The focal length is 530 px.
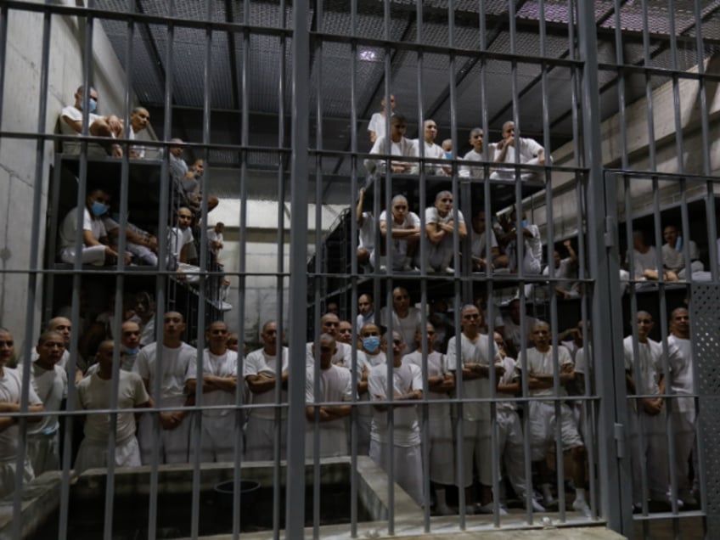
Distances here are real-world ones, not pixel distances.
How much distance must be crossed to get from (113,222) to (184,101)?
4.90 m

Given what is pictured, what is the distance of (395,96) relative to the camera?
951 cm

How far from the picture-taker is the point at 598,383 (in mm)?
2977

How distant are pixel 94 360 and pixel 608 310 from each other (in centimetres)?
487

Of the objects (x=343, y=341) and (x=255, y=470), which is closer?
(x=255, y=470)

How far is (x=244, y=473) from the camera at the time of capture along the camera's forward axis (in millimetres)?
4129

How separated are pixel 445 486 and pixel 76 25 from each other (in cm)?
646

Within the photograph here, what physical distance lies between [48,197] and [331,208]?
413 inches

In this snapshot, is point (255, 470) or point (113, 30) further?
point (113, 30)

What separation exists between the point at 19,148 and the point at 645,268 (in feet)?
24.6

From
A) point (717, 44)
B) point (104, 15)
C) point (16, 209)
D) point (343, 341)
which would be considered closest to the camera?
point (104, 15)

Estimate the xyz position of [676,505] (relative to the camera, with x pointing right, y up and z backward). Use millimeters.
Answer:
(1719, -1280, -2873)

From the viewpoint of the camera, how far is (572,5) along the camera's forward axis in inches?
123

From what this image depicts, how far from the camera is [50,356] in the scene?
404 cm

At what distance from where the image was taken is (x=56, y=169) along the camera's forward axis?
4.91m

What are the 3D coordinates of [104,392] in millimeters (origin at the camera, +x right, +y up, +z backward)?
(-2047, -981, -4227)

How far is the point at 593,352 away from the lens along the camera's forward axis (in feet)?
9.94

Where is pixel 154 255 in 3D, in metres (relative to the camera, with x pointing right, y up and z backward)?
(-2.25, 0.16, -5.78)

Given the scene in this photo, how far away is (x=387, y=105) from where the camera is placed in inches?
113

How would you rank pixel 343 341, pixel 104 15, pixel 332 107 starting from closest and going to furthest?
pixel 104 15 → pixel 343 341 → pixel 332 107

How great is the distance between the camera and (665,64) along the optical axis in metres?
8.59

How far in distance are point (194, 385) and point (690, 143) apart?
7433mm

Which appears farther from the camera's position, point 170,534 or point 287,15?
point 287,15
